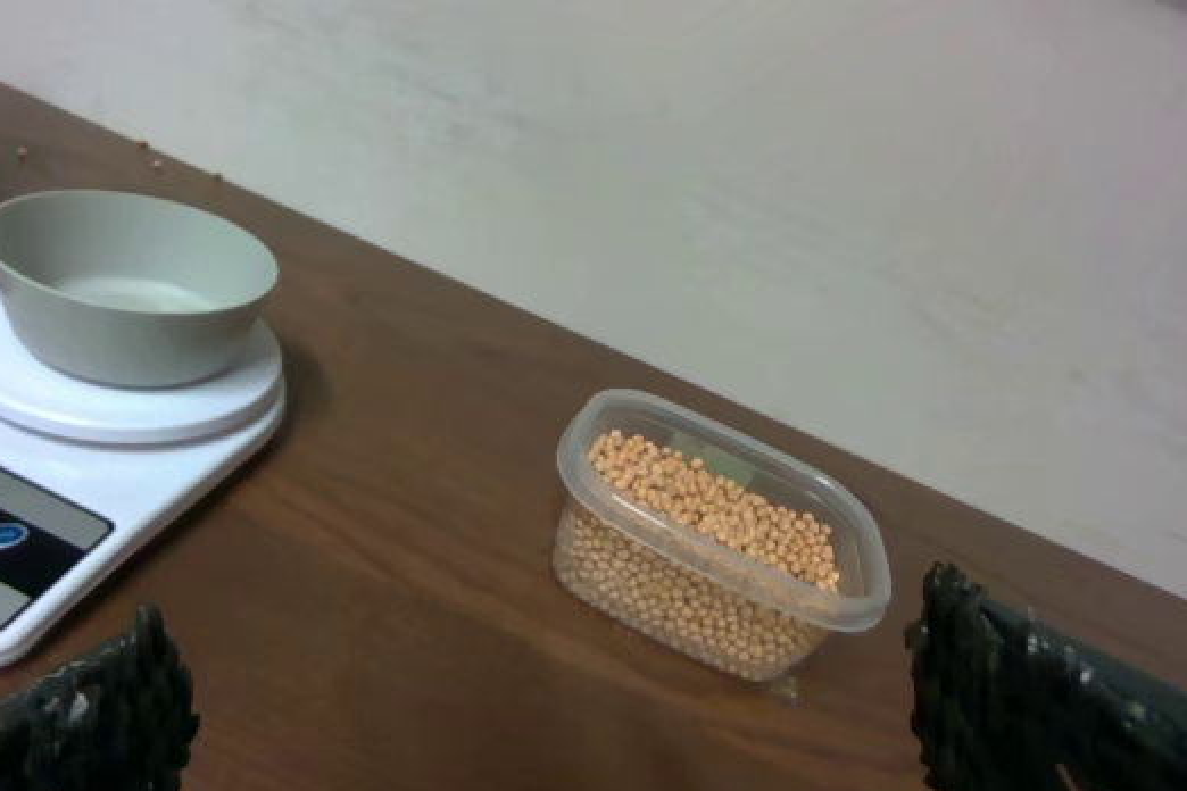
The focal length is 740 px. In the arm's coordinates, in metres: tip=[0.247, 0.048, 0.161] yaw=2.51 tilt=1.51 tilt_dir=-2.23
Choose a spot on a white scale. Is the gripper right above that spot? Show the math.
White scale: at (3, 473)
Spot straight below the gripper: below the image
Gap right in the image ≈ -0.163 m
Gap up in the image ≈ 0.164 m
Image right, in the arm's axes = (cos(yaw), sin(yaw)) = (cos(2.51), sin(2.51)) = (-0.807, 0.590)
Image up, in the arm's axes = (-sin(yaw), cos(yaw)) = (-0.590, -0.807)
Move = gap right × image right + gap up × image up = -0.163 × (-0.807, 0.590) + 0.164 × (-0.590, -0.807) = (0.035, -0.229) m
Target = tip + move = (0.247, 0.048) + (0.035, -0.229) = (0.282, -0.181) m
Distance to move = √(0.035² + (-0.229)²) = 0.232 m
Lined up (within 0.02 m)? 0.232 ≥ 0.02, so no
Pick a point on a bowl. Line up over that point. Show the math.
Bowl: at (135, 280)
Spot straight below the gripper: below the image
Gap right in the image ≈ -0.177 m
Gap up in the image ≈ 0.294 m
Image right, in the arm's axes = (cos(yaw), sin(yaw)) = (cos(2.51), sin(2.51)) = (-0.807, 0.590)
Image up, in the arm's axes = (-sin(yaw), cos(yaw)) = (-0.590, -0.807)
Move = gap right × image right + gap up × image up = -0.177 × (-0.807, 0.590) + 0.294 × (-0.590, -0.807) = (-0.031, -0.342) m
Target = tip + move = (0.247, 0.048) + (-0.031, -0.342) = (0.216, -0.294) m
Distance to move = √((-0.031)² + (-0.342)²) = 0.343 m
Lined up already (within 0.02 m)? 0.343 ≥ 0.02, so no
